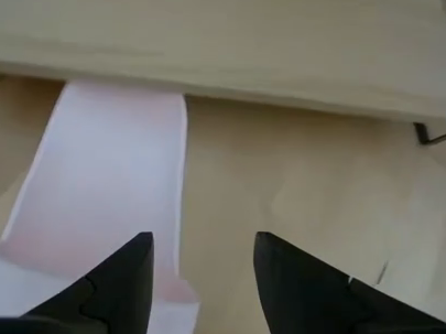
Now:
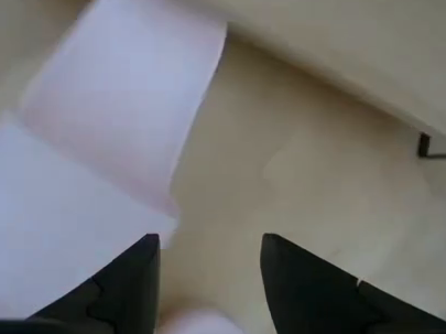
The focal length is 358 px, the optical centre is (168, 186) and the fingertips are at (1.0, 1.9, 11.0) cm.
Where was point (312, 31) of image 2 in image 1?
[263, 70]
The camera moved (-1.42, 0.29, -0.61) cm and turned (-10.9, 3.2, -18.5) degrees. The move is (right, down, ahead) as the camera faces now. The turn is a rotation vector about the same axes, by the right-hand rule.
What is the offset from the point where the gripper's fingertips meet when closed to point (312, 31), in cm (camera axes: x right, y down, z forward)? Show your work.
Same point in image 1: (263, 70)
Lens distortion: small
Without the rotation = (263, 70) rotated by (10.9, -3.2, 18.5) degrees = (293, 29)
Parallax in x = 293 - 312 = -19 px
Pixels from centre = 293 - 168 = 125 px
Depth = (focal length · move right - pixels from centre · move ahead) / parallax = (358 · (-1.42) - 125 · (-0.61)) / (-19) = (-508.36 - (-76.25)) / (-19) = -432.11 / (-19) = 22.7 cm
Right of the camera = (x - centre x) · depth / focal length = (312 - 168) · 22.7 / 358 = 9.1 cm
Down from the camera = (y - centre y) · depth / focal length = (31 - 186) · 22.7 / 358 = -9.8 cm
From the fingertips = (right, down, depth) - fingertips = (9.1, -9.8, 22.7) - (1.0, 1.9, 11.0) = (8.1, -11.7, 11.7) cm
Between the fingers? no
